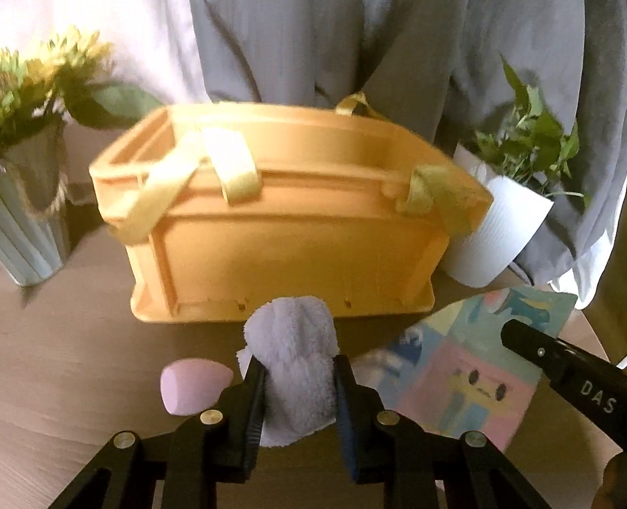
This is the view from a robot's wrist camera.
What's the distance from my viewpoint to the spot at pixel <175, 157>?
5.5 in.
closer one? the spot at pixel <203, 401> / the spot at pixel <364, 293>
The spot at pixel <203, 401>.
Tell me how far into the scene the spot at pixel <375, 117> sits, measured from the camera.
12.8 in.
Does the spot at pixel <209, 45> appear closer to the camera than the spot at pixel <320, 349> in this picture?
No.
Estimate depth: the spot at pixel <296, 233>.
7.9 in.
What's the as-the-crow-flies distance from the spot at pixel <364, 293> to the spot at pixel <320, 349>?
6.3 in.
